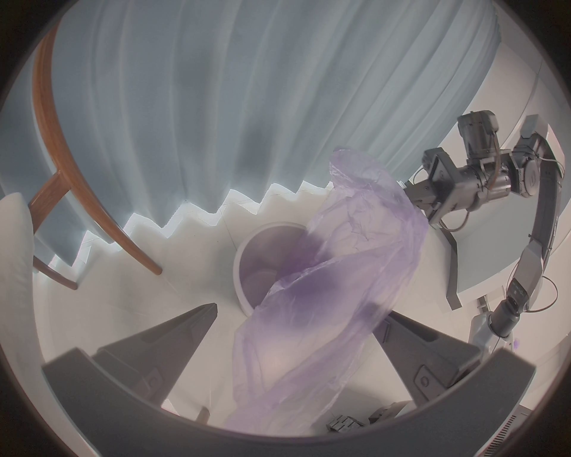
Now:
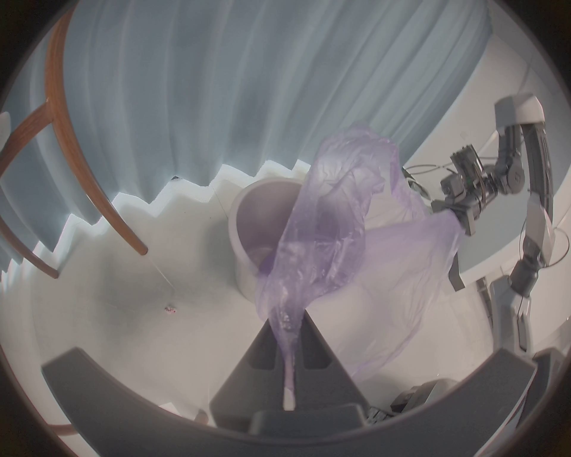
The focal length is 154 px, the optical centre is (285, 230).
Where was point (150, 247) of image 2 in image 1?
[164, 268]
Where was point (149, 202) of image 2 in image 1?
[161, 226]
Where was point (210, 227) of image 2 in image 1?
[218, 250]
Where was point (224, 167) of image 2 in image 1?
[231, 191]
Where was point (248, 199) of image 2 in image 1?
[249, 244]
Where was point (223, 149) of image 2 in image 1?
[230, 176]
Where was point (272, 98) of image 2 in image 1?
[275, 133]
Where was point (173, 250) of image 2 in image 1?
[185, 271]
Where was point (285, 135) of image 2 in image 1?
[289, 160]
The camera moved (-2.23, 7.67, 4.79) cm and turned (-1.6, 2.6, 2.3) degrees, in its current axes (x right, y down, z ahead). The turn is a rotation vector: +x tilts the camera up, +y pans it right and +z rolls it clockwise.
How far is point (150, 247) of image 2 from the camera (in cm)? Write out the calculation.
Match in image 1: (164, 268)
Lens distortion: too large to triangulate
Depth by eye ≈ 34.9 cm
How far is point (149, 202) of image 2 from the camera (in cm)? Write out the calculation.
Match in image 1: (161, 226)
Lens distortion: too large to triangulate
Depth by eye ≈ 38.2 cm
